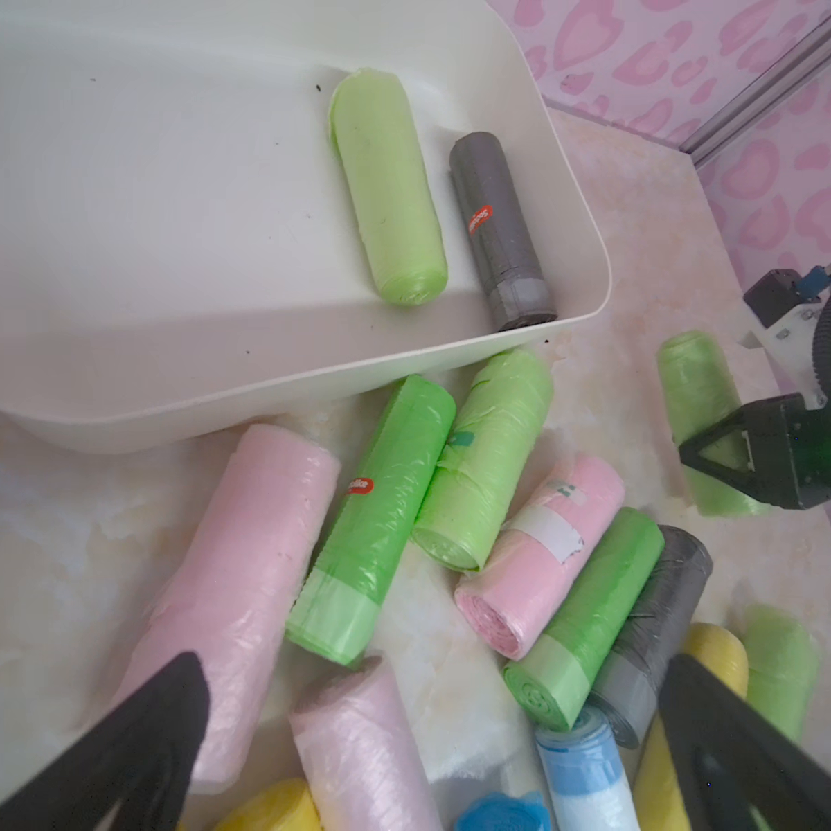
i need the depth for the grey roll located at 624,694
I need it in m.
0.279 meters.
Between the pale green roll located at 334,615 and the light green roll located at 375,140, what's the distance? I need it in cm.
26.5 centimeters.
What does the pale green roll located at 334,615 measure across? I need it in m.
0.038 meters.
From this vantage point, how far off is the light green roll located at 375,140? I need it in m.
0.298 meters.
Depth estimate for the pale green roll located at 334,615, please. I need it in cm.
21.4 centimeters.
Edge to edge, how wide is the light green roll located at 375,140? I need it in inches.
2.0 inches.
